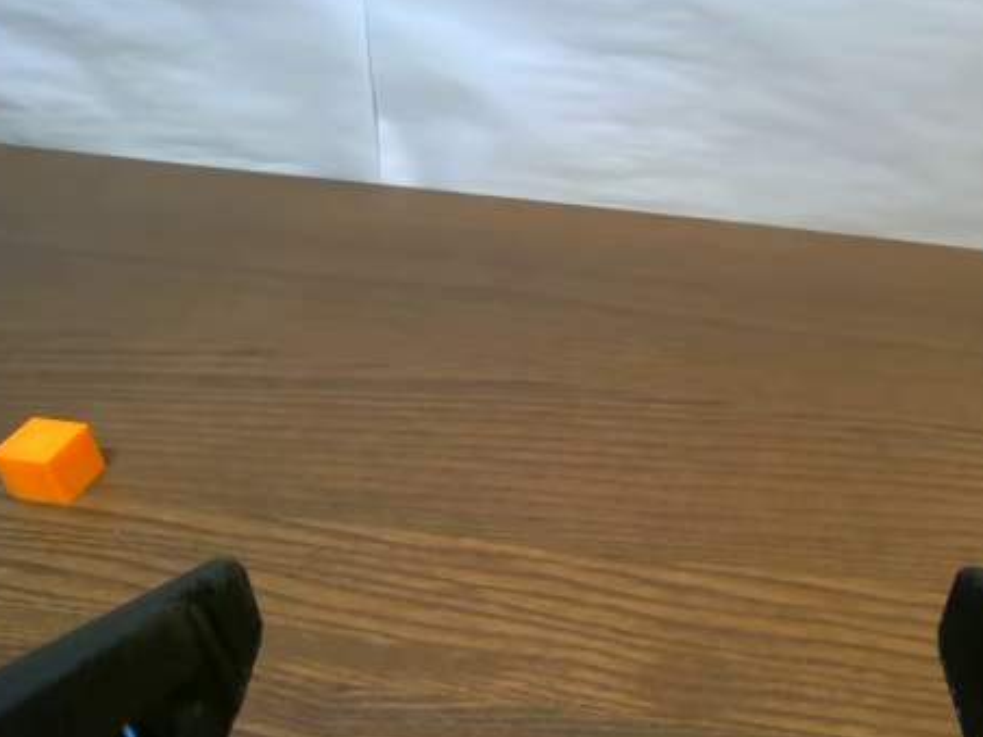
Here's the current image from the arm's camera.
Q1. How much approach distance remains between the fingertips and the orange cube at pixel <48, 464>?
A1. Roughly 17.2 centimeters.

Q2. how much left or right till im lined up with the orange cube at pixel <48, 464>
A2. Best guess: 23.7 centimeters to the left.

